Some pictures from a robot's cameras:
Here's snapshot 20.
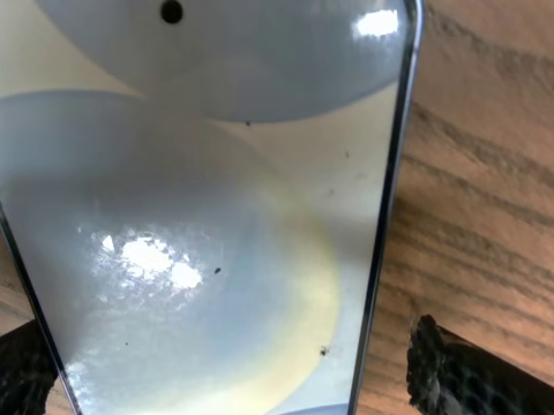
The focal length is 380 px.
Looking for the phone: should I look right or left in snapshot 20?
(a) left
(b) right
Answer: a
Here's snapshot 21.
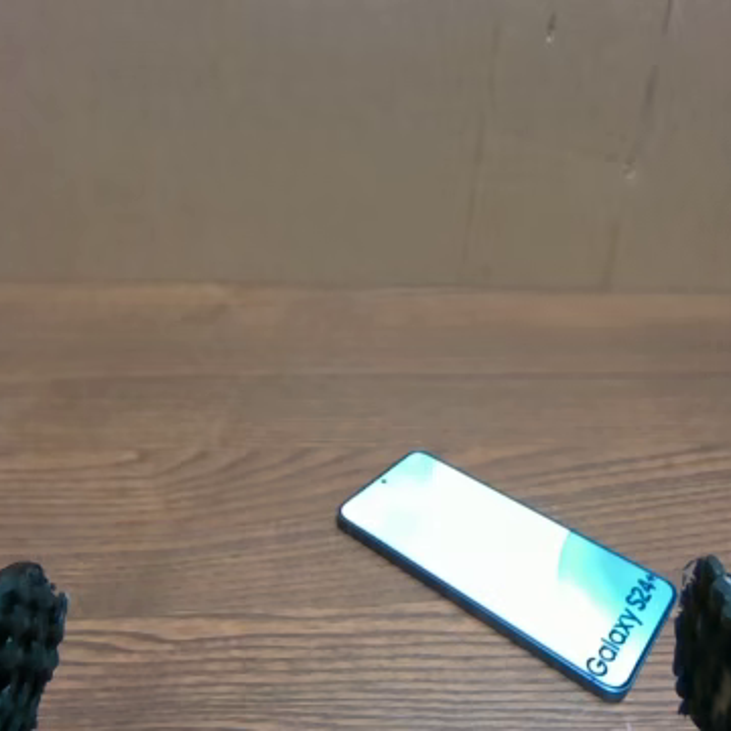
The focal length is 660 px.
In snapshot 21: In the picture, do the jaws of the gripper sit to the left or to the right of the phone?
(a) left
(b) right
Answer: a
